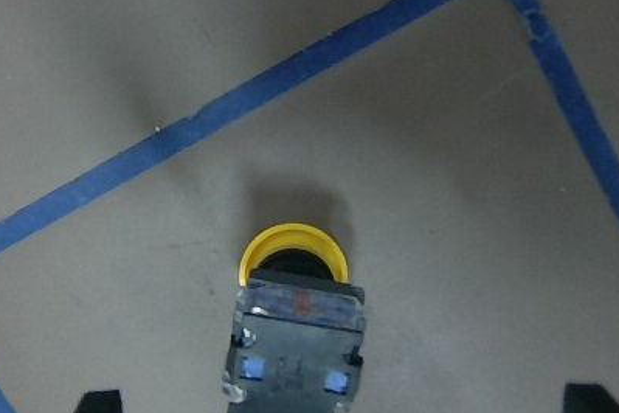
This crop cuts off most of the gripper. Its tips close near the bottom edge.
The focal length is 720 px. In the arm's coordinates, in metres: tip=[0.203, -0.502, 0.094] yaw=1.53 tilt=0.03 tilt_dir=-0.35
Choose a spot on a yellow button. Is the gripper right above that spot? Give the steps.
Yellow button: pixel (293, 348)
Spot straight below the gripper: (329, 336)
Error right in the picture ≈ -0.009 m
Error up in the picture ≈ -0.003 m
Picture right, in the arm's axes = (cos(yaw), sin(yaw)) = (cos(1.53), sin(1.53)) = (0.041, 0.999)
Picture up, in the arm's axes = (-sin(yaw), cos(yaw)) = (-0.999, 0.041)
Move = error right · picture right + error up · picture up = -0.009 · (0.041, 0.999) + (-0.003) · (-0.999, 0.041) = (0.003, -0.009) m
Goal = tip + move = (0.203, -0.502) + (0.003, -0.009) = (0.206, -0.511) m
Distance to move = √(0.003² + (-0.009)²) = 0.009 m
Lined up (within 0.02 m)? 0.009 < 0.02, so yes
